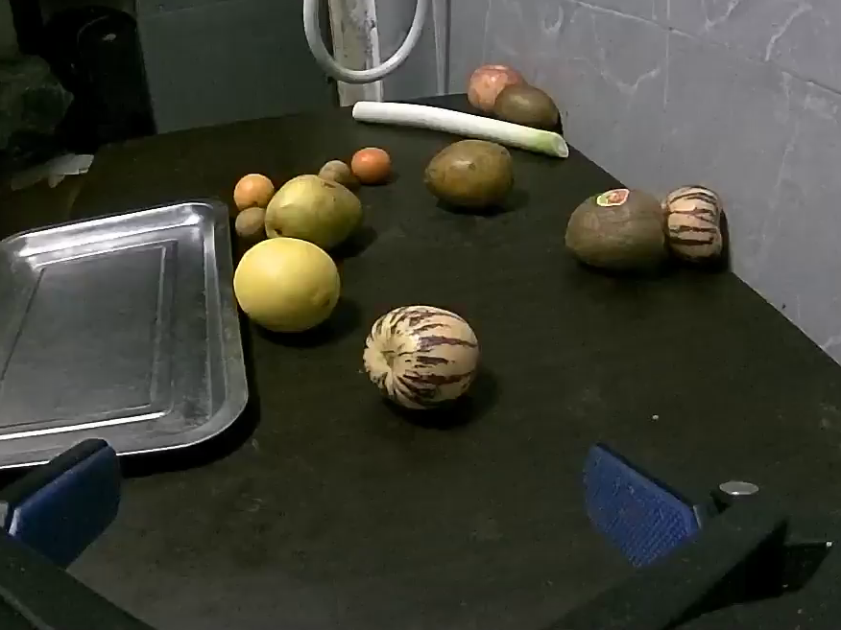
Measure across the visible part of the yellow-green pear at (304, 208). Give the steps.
Physical span ≈ 6.9 cm
Edge pixels: (269, 200), (361, 222)
Apparent span = √((361 - 269)² + (222 - 200)²) = 95 px
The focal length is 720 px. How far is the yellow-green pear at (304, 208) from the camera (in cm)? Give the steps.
Distance from the camera = focal length · physical span / apparent span = 720 · 6.9 / 95 = 52.3 cm
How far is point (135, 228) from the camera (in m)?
0.59
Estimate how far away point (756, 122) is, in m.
0.40
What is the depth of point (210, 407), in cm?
37.2
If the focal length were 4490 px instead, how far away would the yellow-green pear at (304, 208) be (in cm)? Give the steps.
Distance from the camera = focal length · physical span / apparent span = 4490 · 6.9 / 95 = 326.1 cm
